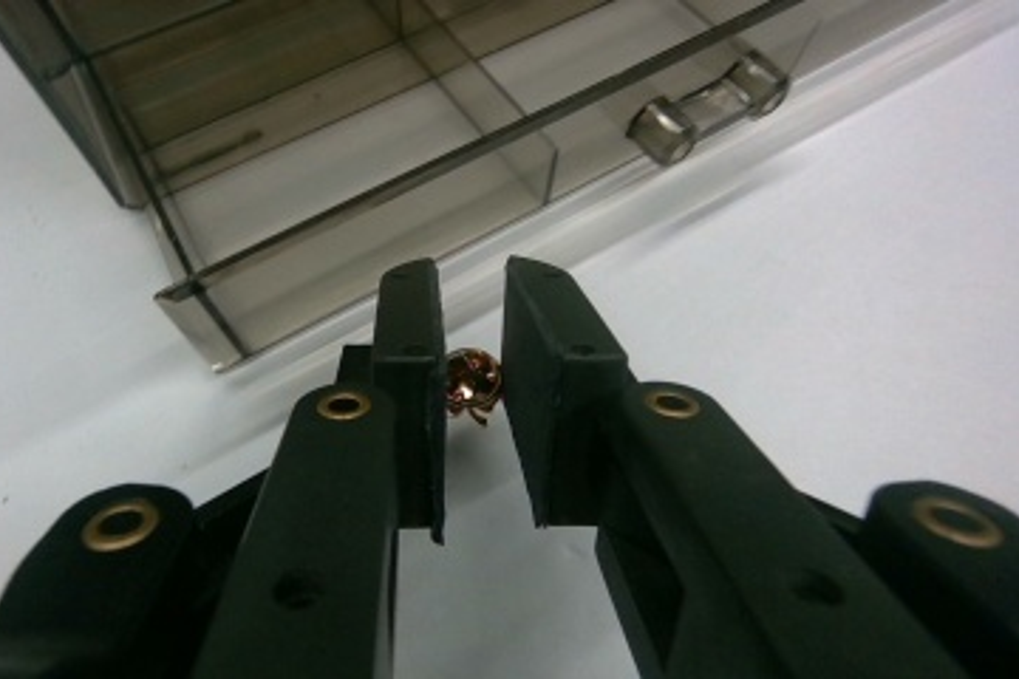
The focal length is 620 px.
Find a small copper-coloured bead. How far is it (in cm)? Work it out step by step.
Location: (474, 372)
Edge pixels: (474, 349), (474, 417)
Apparent size = 417 − 349 = 68 px
True size ≈ 1.1 cm
Distance = focal length × true size / apparent size = 620 × 1.1 / 68 = 10.0 cm
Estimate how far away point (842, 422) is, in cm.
11.4
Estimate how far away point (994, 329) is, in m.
0.12
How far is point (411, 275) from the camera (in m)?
0.10
